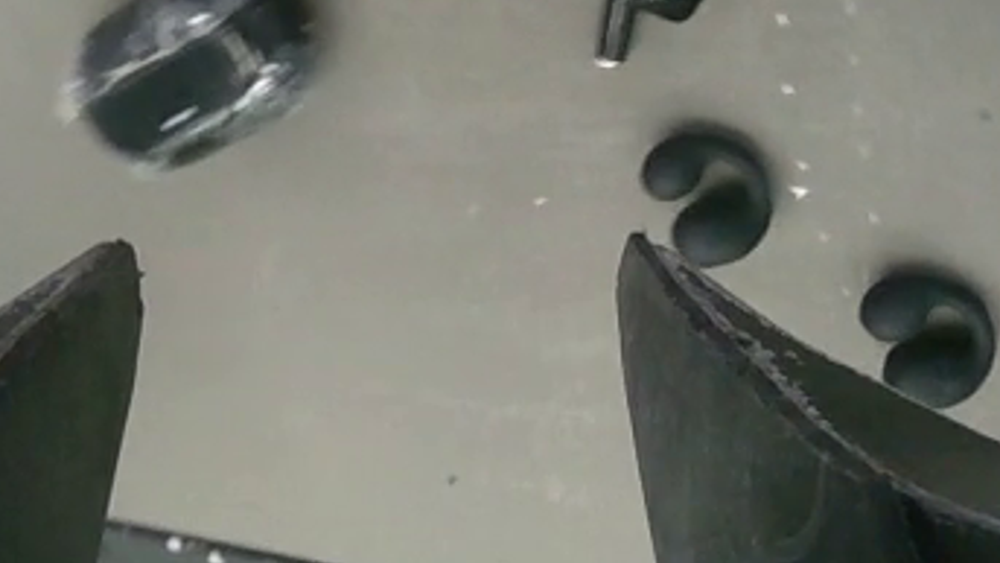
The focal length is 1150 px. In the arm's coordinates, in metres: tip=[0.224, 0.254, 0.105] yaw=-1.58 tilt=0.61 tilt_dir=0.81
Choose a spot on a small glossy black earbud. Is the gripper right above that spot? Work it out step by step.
Small glossy black earbud: at (937, 325)
Going straight down, the gripper lands at: (595, 33)
Error right in the picture ≈ 0.071 m
Error up in the picture ≈ -0.046 m
Picture right, in the arm's axes = (cos(yaw), sin(yaw)) = (cos(-1.58), sin(-1.58)) = (-0.009, -1.000)
Picture up, in the arm's axes = (-sin(yaw), cos(yaw)) = (1.000, -0.009)
Move = error right * picture right + error up * picture up = 0.071 * (-0.009, -1.000) + (-0.046) * (1.000, -0.009) = (-0.047, -0.071) m
Goal = tip + move = (0.224, 0.254) + (-0.047, -0.071) = (0.177, 0.183) m
Length of the move = sqrt((-0.047)^2 + (-0.071)^2) = 0.085 m
Lined up (within 0.02 m)? 0.085 >= 0.02, so no
